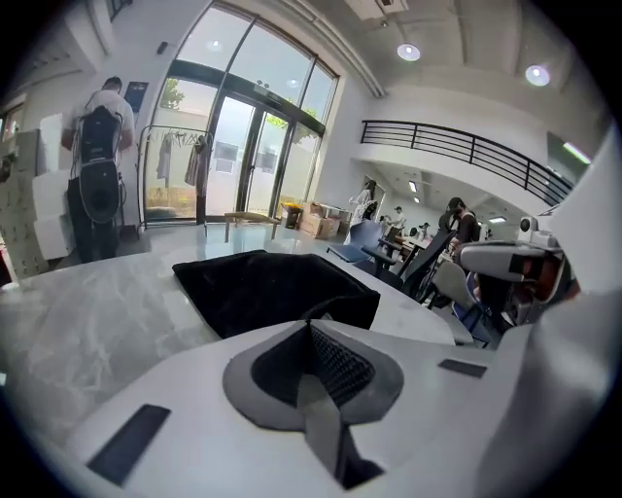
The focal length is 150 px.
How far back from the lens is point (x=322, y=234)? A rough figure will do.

3.3 m

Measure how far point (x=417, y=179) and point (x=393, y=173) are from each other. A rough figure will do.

0.9 m

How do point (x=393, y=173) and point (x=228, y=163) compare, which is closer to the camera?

point (x=228, y=163)

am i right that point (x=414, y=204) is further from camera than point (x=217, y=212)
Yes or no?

yes

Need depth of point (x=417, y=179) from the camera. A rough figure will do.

3.8 m

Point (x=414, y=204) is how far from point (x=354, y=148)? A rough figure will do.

3.3 m

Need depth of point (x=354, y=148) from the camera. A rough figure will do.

3.7 m

